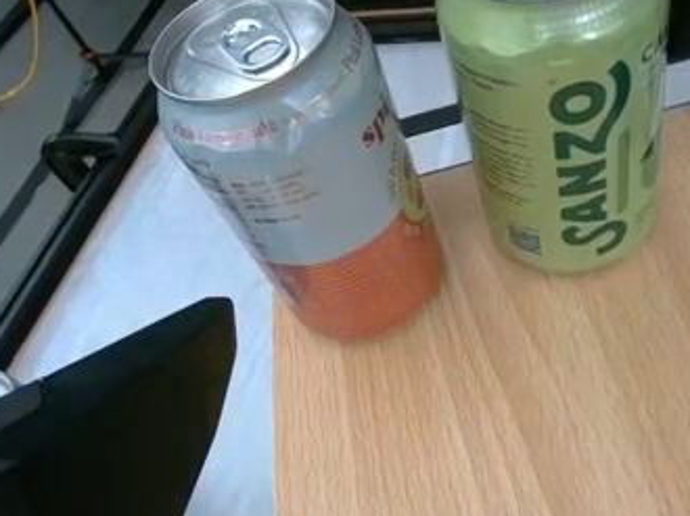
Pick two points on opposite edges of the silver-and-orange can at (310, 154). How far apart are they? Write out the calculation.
True span ≈ 5.9 cm
Opposite edges: (228, 216), (389, 96)
Span in the image = √((389 − 228)² + (216 − 96)²) = 201 px
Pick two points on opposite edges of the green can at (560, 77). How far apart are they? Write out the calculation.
True span ≈ 6.3 cm
Opposite edges: (454, 77), (665, 77)
Span in the image = 665 − 454 = 211 px
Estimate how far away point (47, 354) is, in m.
0.48
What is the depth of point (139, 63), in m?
2.27
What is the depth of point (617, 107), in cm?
19.3
